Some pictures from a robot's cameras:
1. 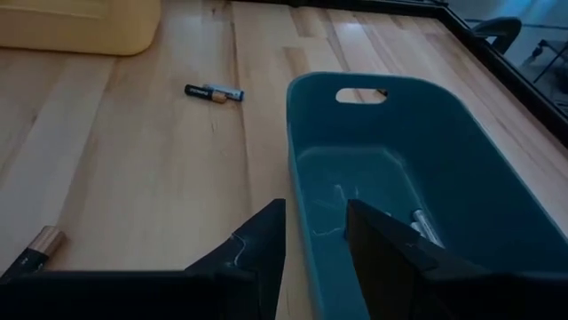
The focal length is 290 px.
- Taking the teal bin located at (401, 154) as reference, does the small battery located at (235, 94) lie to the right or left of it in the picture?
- left
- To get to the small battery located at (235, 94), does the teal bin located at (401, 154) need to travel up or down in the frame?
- up
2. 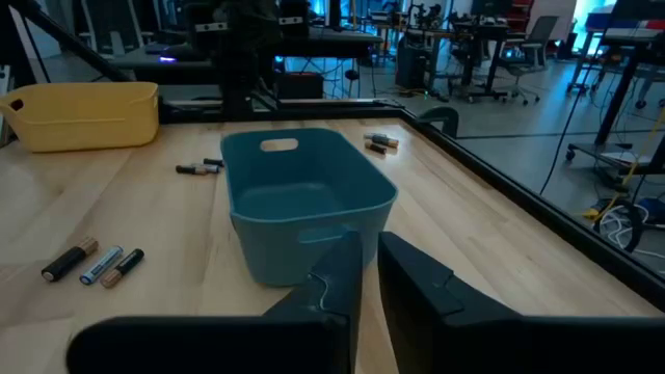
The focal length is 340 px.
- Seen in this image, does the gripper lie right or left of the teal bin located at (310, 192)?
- right
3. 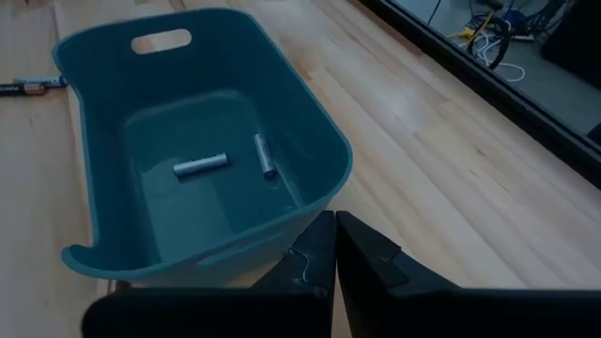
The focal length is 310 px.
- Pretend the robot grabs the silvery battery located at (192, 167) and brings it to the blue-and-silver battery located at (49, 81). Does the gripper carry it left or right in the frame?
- left
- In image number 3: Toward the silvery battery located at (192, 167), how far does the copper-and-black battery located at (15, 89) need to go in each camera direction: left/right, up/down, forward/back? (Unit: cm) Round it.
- 18 centimetres to the right, 7 centimetres down, 4 centimetres back
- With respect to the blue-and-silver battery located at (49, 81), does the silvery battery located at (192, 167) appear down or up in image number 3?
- down
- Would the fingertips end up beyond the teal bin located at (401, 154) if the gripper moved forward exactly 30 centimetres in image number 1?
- yes
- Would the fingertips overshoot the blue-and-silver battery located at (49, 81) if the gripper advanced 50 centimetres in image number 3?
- yes
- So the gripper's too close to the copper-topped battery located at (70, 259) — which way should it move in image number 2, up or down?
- up
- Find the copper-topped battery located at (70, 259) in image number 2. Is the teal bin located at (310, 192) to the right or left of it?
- right
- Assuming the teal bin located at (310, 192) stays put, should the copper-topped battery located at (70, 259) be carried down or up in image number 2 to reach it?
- up
